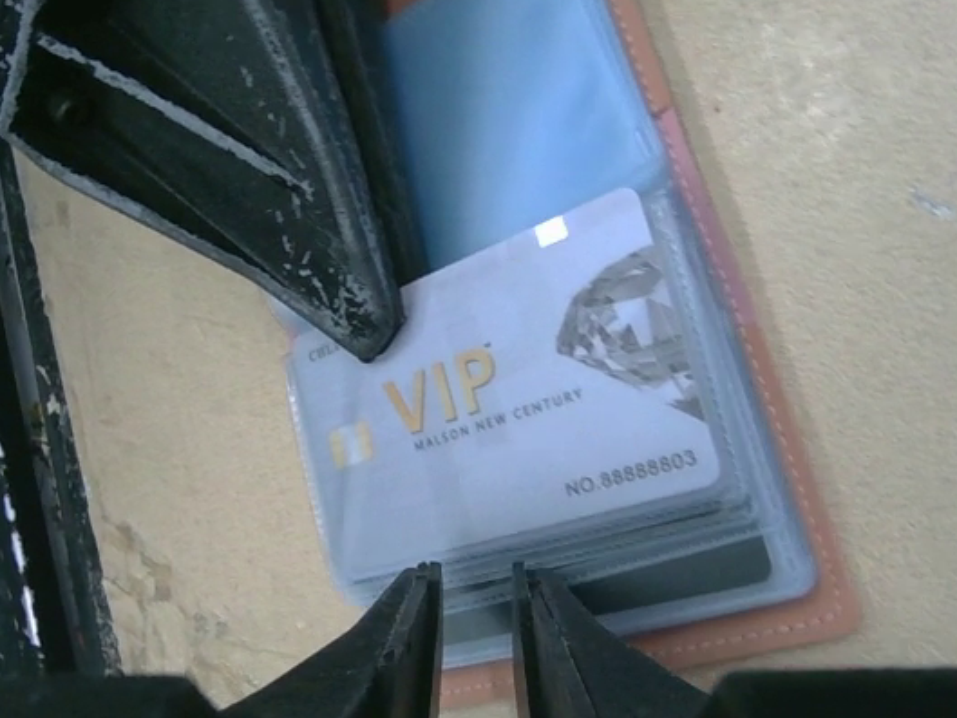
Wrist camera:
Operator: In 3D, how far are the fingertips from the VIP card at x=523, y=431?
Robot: The VIP card at x=523, y=431 is 0.024 metres away.
